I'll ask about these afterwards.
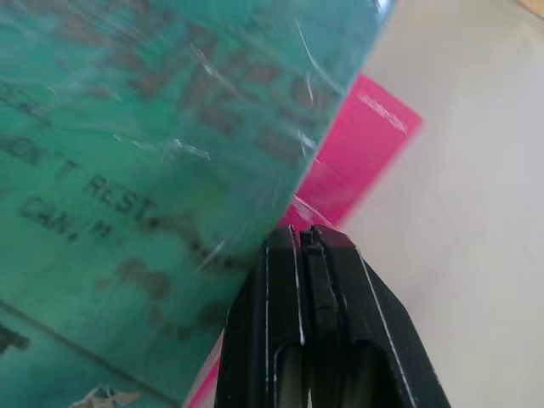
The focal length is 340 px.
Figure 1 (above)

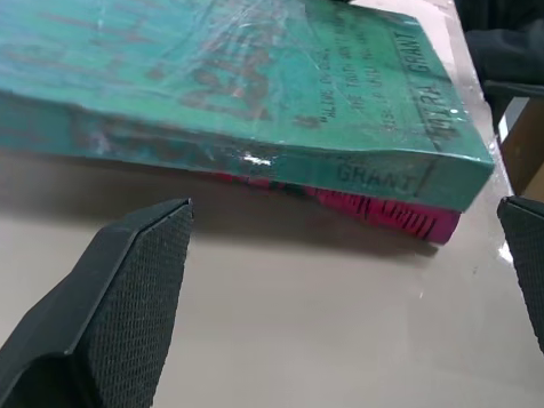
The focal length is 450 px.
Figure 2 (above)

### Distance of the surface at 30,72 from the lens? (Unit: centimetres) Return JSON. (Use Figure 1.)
{"answer_cm": 10.2}

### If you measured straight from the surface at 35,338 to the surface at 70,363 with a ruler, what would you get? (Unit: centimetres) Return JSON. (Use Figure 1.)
{"answer_cm": 1.0}

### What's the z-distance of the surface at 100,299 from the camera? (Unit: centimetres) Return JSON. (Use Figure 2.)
{"answer_cm": 6.4}

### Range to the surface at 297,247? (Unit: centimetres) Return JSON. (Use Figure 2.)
{"answer_cm": 21.3}

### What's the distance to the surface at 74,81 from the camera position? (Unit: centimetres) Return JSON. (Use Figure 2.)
{"answer_cm": 18.5}

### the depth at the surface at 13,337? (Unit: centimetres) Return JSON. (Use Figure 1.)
{"answer_cm": 7.6}

